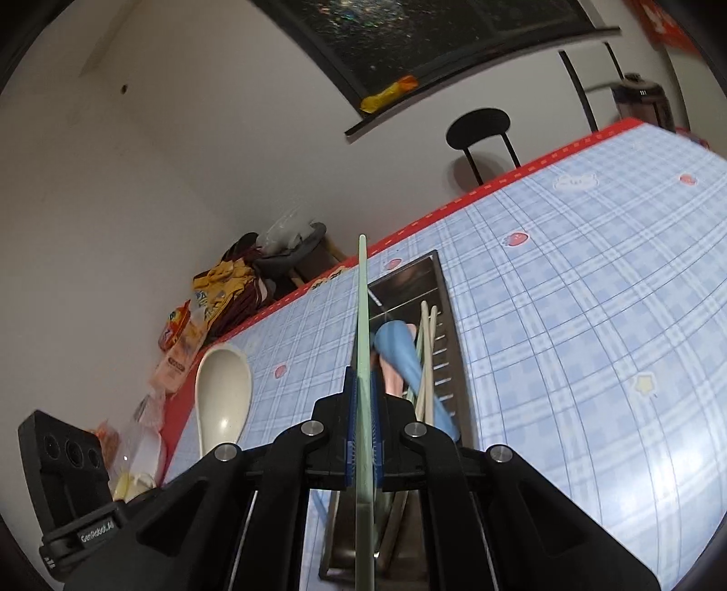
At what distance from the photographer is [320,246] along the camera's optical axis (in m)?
1.200

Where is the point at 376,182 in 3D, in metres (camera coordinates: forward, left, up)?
(1.099, -0.064, 0.503)

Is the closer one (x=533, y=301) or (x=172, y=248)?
(x=533, y=301)

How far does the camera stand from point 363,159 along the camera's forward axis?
1044mm

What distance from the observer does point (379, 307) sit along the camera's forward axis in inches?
12.52

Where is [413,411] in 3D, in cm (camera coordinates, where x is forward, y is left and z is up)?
(9.2, -1.8, -3.8)

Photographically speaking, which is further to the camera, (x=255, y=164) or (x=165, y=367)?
(x=255, y=164)

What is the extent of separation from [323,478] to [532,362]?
173mm

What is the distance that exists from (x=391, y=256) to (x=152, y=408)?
0.703 metres

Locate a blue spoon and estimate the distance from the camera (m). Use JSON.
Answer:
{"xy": [400, 350], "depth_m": 0.237}

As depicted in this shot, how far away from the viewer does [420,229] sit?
1.400 ft

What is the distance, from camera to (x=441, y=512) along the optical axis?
0.048 meters

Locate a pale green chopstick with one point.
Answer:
[362,318]

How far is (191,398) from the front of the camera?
0.553 m

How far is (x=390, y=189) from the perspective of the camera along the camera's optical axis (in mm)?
1113

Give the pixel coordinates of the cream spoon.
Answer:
(223, 390)

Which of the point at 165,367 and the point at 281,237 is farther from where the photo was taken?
the point at 281,237

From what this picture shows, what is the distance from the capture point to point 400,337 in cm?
24.4

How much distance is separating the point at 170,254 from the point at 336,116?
2.886ft

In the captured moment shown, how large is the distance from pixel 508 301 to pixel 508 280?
1.06 inches
